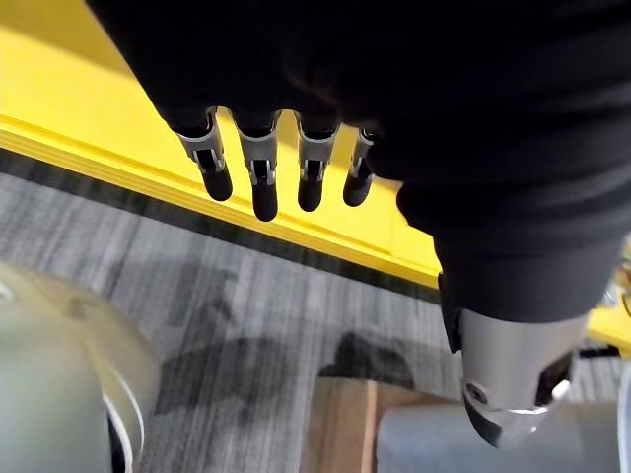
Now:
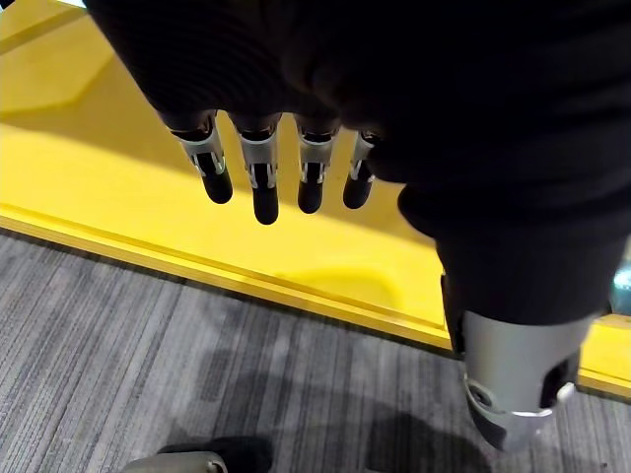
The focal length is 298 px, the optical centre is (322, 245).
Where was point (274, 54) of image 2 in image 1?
on the gripper
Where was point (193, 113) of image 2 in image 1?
on the gripper
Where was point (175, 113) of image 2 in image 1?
on the gripper
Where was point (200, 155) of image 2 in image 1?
on the gripper
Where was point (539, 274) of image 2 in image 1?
on the gripper
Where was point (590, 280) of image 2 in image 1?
on the gripper
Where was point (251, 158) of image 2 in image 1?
on the gripper
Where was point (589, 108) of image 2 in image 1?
on the gripper
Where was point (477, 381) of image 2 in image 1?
on the gripper
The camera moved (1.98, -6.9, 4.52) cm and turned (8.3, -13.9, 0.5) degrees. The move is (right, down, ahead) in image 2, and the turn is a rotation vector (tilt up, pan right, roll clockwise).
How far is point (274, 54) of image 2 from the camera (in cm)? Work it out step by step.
In image 1: it moves with the camera, so can't triangulate
Depth by eye ~ 6.5 cm
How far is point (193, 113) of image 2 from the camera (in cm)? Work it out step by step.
In image 1: it moves with the camera, so can't triangulate
Depth by eye ~ 9.0 cm
